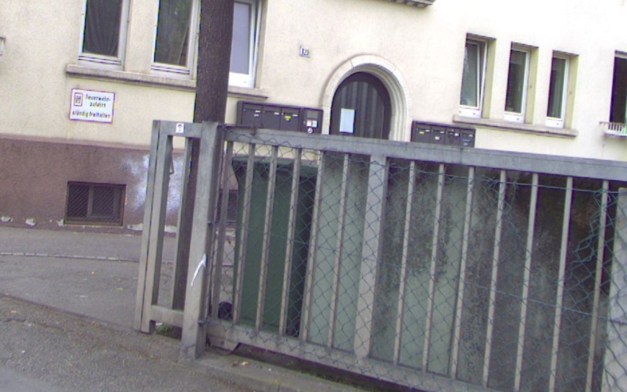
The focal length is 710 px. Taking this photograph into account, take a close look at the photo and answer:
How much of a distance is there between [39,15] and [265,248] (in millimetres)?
3662

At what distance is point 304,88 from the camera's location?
908 centimetres

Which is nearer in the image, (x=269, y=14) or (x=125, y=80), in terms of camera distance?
(x=125, y=80)

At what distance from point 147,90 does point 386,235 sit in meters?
5.23

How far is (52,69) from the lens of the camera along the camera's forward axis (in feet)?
24.6

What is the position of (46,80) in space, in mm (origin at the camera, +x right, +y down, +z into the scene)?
(-2913, -1210, 7480)

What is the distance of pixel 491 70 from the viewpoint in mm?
10665

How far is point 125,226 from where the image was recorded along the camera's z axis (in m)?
8.01

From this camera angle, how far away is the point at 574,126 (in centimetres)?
1157

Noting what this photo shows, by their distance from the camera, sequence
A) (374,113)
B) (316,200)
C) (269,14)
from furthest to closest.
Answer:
1. (374,113)
2. (269,14)
3. (316,200)

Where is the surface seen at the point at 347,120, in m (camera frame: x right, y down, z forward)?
(0.44, -0.98, 9.66)

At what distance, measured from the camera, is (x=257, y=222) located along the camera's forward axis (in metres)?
4.07

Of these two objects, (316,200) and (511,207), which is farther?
(316,200)

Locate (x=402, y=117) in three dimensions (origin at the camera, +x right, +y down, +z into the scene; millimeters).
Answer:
(1208, -1055, 9884)

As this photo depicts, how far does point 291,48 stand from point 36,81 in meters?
3.16

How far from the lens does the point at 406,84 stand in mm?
9763

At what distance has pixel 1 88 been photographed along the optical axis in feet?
23.9

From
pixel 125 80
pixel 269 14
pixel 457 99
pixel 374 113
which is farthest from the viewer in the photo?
pixel 374 113

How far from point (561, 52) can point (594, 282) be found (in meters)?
8.90

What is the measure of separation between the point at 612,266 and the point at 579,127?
9032 mm

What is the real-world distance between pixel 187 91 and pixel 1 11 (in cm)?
224

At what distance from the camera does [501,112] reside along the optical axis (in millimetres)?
10745

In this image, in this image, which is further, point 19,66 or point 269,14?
point 269,14
